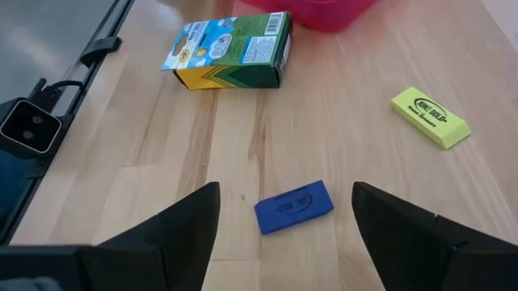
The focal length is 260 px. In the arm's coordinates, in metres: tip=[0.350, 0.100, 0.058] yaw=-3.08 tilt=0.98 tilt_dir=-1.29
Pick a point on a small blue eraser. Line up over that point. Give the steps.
Small blue eraser: at (293, 205)
Going straight down, the gripper lands at: (309, 232)
Error right in the picture ~ -0.008 m
Error up in the picture ~ 0.016 m
Picture right, in the arm's axes = (cos(yaw), sin(yaw)) = (cos(-3.08), sin(-3.08)) = (-0.998, -0.062)
Picture up, in the arm's axes = (-sin(yaw), cos(yaw)) = (0.062, -0.998)
Move = error right * picture right + error up * picture up = -0.008 * (-0.998, -0.062) + 0.016 * (0.062, -0.998) = (0.009, -0.015) m
Goal = tip + move = (0.350, 0.100) + (0.009, -0.015) = (0.359, 0.085) m
Distance to move = sqrt(0.009**2 + (-0.015)**2) = 0.017 m
Lined up before moving (within 0.02 m)? 0.017 < 0.02, so yes
